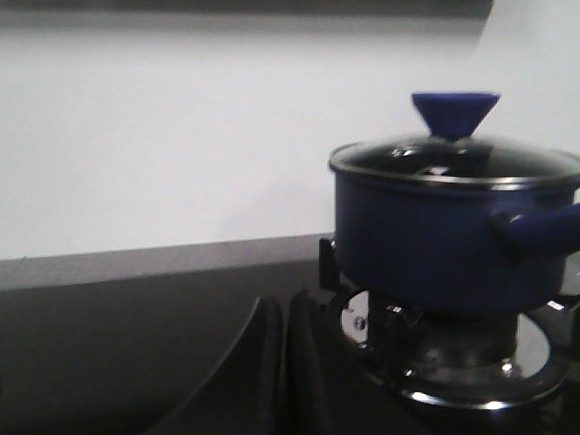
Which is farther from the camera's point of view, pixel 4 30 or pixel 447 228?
pixel 4 30

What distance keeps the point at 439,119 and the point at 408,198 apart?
0.241 ft

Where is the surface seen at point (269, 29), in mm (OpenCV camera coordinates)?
(-24, -217, 533)

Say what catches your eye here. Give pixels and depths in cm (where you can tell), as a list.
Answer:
- glass lid (457, 162)
- pot (439, 240): 27.5 cm
- blue cone knob (454, 111): 30.4 cm

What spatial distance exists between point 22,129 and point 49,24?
4.55 inches

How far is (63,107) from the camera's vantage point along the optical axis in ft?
1.667

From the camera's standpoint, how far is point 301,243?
23.11 inches

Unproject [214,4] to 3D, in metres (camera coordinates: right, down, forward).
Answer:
(-0.083, -0.236, 0.512)

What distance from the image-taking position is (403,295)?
299 millimetres

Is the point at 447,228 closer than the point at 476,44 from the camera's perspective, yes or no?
Yes

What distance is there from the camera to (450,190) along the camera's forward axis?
0.855 feet

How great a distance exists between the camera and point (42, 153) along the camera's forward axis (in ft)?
1.703

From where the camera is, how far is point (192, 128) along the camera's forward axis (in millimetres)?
545

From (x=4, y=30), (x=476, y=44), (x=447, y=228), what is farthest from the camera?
(x=476, y=44)

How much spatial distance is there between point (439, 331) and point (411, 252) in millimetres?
75

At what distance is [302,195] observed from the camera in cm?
59.8

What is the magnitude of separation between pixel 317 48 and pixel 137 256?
326 millimetres

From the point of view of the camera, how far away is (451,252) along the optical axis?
0.902ft
